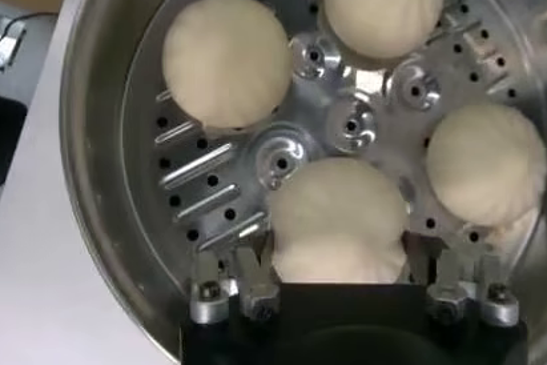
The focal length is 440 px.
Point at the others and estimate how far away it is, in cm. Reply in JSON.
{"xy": [228, 60], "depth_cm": 22.9}
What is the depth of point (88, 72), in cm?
20.1
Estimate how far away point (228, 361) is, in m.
0.126
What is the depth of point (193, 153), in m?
0.260
